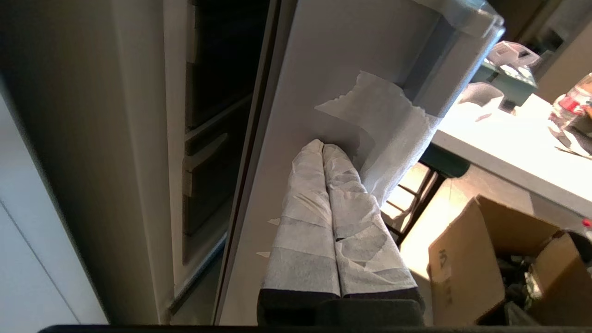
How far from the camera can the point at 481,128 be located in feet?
2.353

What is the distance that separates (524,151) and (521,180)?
0.107 metres

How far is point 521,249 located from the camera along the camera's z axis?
131.6 centimetres

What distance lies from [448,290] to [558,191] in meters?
0.786

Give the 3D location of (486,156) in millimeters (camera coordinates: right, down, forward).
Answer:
(406, -28, 636)

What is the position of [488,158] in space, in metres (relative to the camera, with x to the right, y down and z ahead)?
(0.414, -0.023, 0.640)

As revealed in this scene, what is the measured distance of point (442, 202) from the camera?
70.45 inches

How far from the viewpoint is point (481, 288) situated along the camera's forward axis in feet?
3.491

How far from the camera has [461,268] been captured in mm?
1197

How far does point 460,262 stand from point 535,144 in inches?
25.88

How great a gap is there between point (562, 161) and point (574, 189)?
4.70 inches

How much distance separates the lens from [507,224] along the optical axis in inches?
50.17

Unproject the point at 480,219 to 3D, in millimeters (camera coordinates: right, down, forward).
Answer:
(713, 190, 1152)

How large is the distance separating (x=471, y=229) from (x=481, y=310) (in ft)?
0.983

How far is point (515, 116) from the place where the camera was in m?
0.827

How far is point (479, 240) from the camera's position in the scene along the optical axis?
113.1 centimetres

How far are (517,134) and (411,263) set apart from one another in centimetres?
87.6

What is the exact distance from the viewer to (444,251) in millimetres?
1342
